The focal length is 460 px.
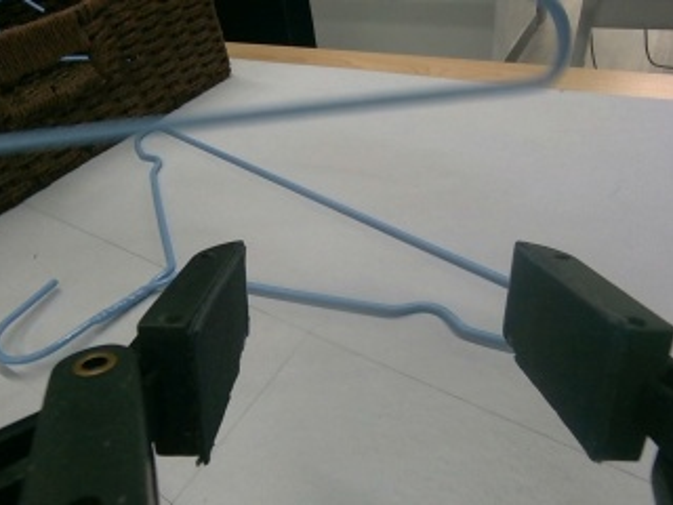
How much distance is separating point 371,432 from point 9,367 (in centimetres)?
19.3

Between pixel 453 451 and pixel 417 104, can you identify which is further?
pixel 417 104

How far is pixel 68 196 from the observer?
35.8 centimetres

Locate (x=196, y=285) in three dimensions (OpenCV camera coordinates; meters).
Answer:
(-0.025, 0.006, 0.080)

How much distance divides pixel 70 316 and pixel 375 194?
7.79 inches

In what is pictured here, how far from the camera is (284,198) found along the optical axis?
12.36 inches

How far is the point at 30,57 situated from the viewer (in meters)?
0.335

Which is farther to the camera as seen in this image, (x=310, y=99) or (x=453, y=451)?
(x=310, y=99)

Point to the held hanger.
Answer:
(257, 112)

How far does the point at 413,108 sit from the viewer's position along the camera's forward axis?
386mm

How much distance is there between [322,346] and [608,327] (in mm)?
159

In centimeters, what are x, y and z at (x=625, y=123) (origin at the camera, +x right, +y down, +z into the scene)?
(20.7, -9.2, 32.5)

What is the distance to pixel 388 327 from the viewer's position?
22.2cm

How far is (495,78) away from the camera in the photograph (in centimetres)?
45.7

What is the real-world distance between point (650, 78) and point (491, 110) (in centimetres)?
17.0

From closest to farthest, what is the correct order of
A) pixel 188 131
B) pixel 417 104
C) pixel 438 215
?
pixel 438 215
pixel 417 104
pixel 188 131

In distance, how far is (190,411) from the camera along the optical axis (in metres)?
0.069

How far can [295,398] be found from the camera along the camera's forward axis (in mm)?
200
